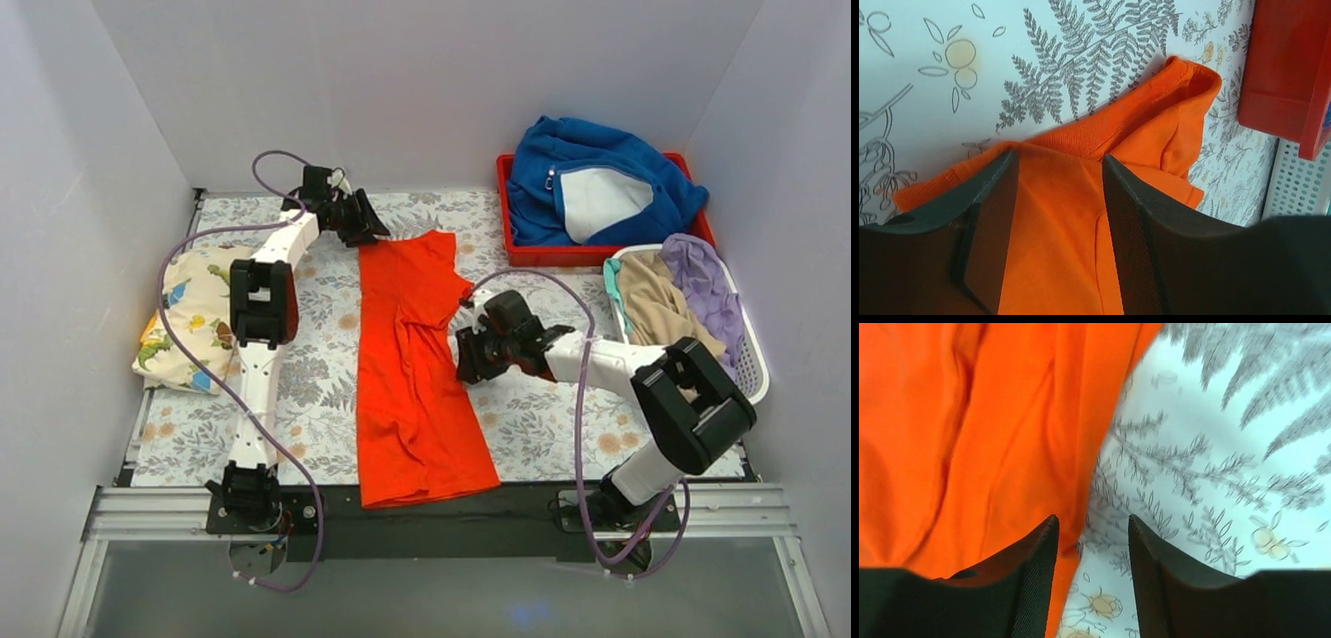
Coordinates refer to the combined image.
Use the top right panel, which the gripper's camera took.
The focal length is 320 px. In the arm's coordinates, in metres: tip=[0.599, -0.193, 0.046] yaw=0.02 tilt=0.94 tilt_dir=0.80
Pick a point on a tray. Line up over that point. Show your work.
Tray: at (1290, 26)
Where the gripper would land: (1042, 152)
Gap right in the picture ≈ 0.270 m
Gap up in the picture ≈ 0.063 m
Picture right, in the arm's axes = (cos(yaw), sin(yaw)) = (cos(0.02), sin(0.02)) = (1.000, 0.020)
Picture up, in the arm's axes = (-sin(yaw), cos(yaw)) = (-0.020, 1.000)
Move = gap right × picture right + gap up × picture up = 0.270 × (1.000, 0.020) + 0.063 × (-0.020, 1.000) = (0.269, 0.068) m
New position = tip + move = (0.599, -0.193) + (0.269, 0.068) = (0.868, -0.125) m
Length of the move = √(0.269² + 0.068²) = 0.277 m
Already lined up (within 0.02 m)? 0.277 ≥ 0.02, so no
